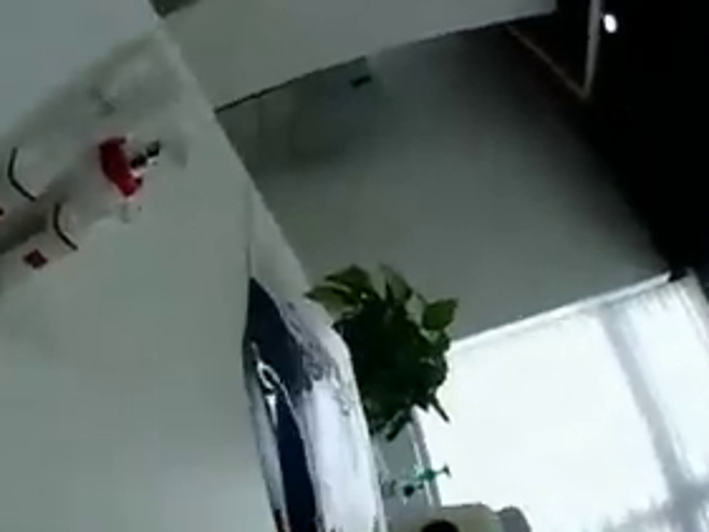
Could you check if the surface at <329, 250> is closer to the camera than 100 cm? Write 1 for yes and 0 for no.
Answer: 0
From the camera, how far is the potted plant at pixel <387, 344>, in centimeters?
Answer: Around 107.2 cm
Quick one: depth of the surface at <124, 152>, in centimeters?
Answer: Around 32.4 cm
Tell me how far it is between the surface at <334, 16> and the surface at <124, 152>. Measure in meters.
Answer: Around 2.652 m
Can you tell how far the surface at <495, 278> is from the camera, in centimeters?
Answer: Around 270.2 cm
